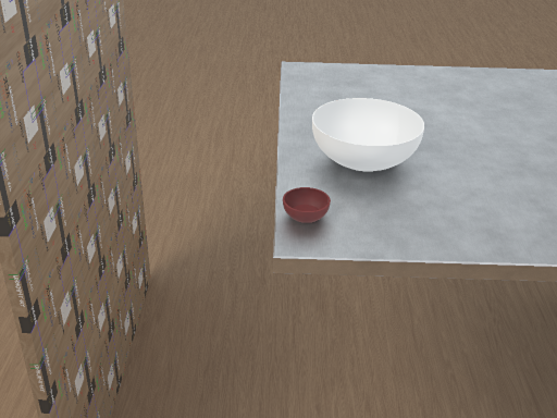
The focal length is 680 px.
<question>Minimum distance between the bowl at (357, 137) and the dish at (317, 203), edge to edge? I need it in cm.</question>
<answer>8.8</answer>
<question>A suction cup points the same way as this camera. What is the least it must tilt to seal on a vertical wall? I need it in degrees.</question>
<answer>33</answer>
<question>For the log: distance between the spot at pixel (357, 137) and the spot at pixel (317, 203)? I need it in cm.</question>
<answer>23.8</answer>
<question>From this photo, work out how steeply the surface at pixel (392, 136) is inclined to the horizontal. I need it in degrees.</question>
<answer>44</answer>
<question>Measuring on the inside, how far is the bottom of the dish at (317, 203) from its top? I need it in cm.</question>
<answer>2.4</answer>
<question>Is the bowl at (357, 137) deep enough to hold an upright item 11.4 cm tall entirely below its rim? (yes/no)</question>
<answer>No.</answer>
